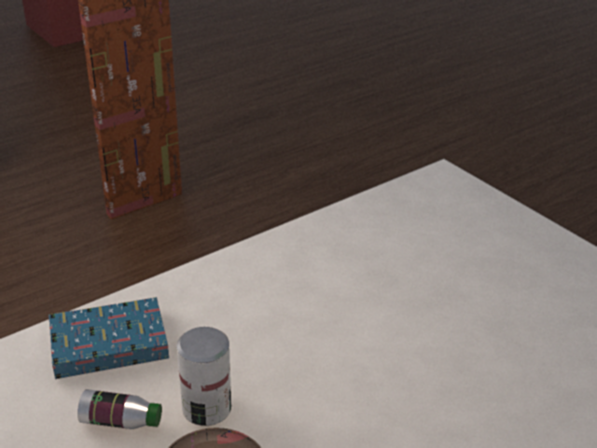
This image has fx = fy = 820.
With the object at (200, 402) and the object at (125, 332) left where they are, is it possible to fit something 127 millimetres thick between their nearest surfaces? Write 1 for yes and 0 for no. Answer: 0
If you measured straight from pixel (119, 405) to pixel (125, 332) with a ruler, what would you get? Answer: 152 millimetres
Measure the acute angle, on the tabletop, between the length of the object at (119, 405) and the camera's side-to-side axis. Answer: 8 deg
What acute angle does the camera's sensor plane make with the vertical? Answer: 35 deg
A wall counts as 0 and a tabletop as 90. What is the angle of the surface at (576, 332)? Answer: 90 deg
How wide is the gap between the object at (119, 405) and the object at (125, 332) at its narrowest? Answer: 61 millimetres
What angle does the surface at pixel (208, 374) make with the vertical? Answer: 0 deg
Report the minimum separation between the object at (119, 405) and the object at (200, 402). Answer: 26 millimetres
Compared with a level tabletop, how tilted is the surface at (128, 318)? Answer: 0 deg
